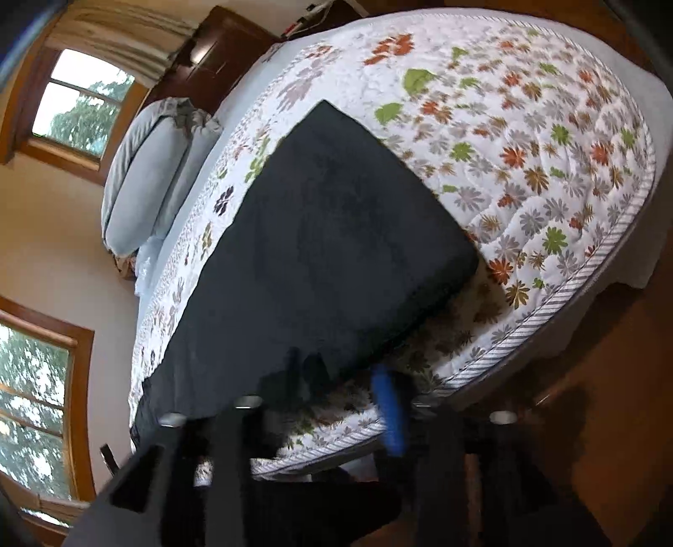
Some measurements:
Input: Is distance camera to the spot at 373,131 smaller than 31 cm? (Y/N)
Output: Y
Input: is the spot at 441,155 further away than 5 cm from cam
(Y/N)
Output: Y
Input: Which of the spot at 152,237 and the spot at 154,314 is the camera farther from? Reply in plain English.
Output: My answer is the spot at 152,237.
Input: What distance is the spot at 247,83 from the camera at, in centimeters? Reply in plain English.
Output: Close to 95 cm.
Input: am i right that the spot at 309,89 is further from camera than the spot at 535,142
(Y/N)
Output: Y
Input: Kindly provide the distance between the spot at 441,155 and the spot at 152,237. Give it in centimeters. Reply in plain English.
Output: Around 150 cm, point to point.
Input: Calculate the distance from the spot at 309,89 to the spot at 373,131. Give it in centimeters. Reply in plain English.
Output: 22 cm
